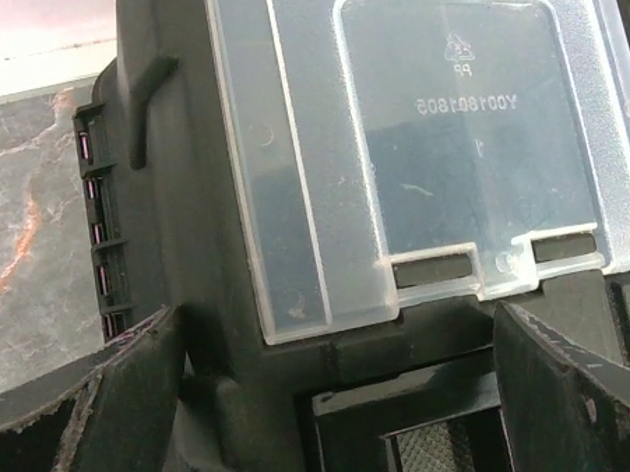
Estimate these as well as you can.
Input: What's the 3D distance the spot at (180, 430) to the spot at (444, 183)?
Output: Approximately 9.5 cm.
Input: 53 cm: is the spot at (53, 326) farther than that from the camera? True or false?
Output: False.
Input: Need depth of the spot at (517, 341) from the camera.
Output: Approximately 12.4 cm.
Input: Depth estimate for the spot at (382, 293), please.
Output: Approximately 13.6 cm.
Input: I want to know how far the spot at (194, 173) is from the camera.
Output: Approximately 13.5 cm.
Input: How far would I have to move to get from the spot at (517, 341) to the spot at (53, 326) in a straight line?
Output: Approximately 26.2 cm.
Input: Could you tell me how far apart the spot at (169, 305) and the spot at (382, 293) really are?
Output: Approximately 5.9 cm.
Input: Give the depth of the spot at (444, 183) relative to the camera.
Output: Approximately 14.7 cm.
